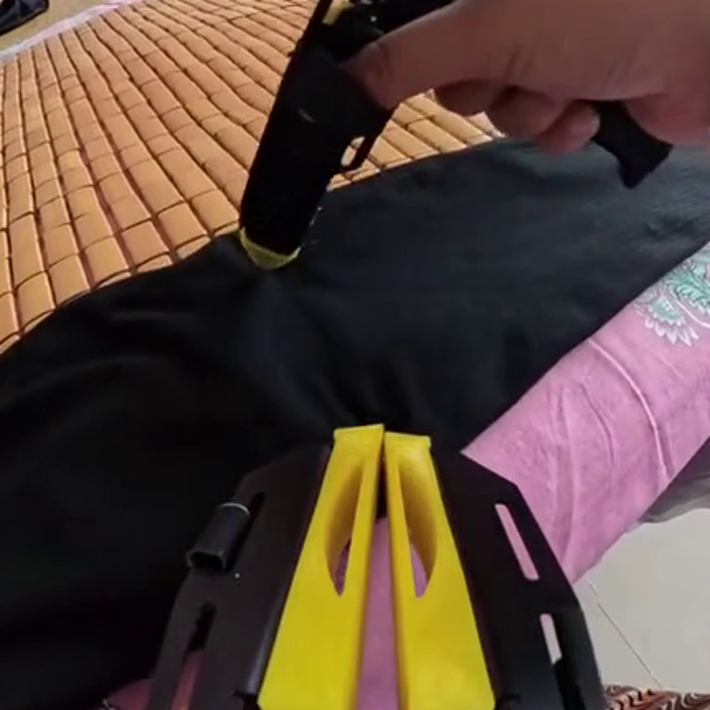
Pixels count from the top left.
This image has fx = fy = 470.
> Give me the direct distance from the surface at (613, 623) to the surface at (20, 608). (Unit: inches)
Looks like 35 inches.
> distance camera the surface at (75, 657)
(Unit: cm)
Depth: 15 centimetres.
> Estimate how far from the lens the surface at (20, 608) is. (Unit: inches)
Roughly 6 inches.
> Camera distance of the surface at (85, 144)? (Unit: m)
Somewhere near 0.39 metres.
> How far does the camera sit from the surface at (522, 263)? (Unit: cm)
It's roughly 27 centimetres from the lens.
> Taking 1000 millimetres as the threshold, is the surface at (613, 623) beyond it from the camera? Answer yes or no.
No.
